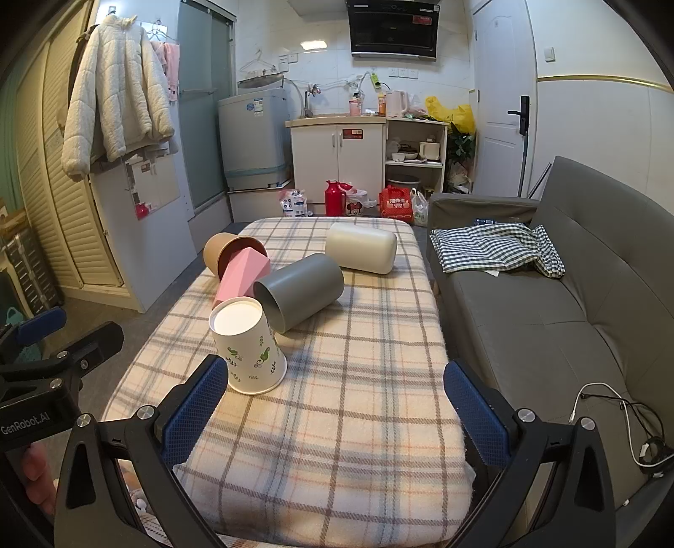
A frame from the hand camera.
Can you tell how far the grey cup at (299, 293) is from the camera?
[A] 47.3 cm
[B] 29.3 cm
B

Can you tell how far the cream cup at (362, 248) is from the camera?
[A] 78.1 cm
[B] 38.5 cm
B

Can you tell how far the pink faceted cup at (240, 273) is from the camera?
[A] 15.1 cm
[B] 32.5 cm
B

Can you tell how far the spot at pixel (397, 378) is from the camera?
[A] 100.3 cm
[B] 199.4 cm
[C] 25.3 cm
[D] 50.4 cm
C

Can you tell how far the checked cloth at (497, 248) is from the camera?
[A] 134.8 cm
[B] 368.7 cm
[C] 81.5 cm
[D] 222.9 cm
C

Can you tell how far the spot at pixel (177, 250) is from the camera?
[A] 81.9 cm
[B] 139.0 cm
B

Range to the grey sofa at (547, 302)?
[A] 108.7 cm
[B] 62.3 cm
B

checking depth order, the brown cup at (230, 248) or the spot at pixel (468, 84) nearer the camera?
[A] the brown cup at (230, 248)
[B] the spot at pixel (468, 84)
A

